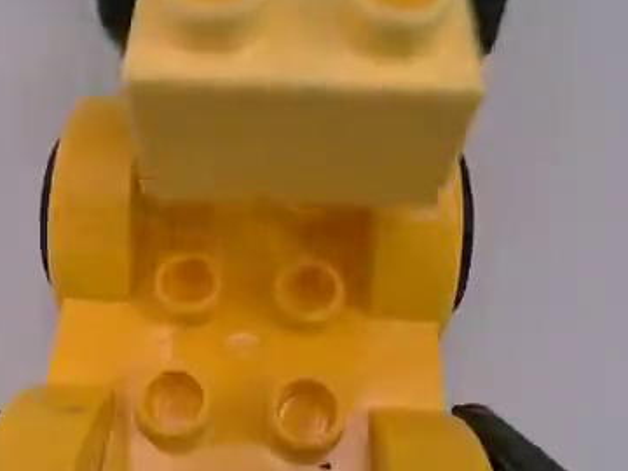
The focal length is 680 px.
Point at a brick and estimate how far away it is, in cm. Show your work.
Position in the image: (300, 135)
Edge pixels: (129, 32), (477, 32)
Span in pixels = 477 − 129 = 348 px
Real span ≈ 3.2 cm
Depth = focal length × real span ÷ span in pixels = 680 × 3.2 ÷ 348 = 6.3 cm
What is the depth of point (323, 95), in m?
0.06
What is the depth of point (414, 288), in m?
0.09
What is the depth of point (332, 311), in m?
0.09
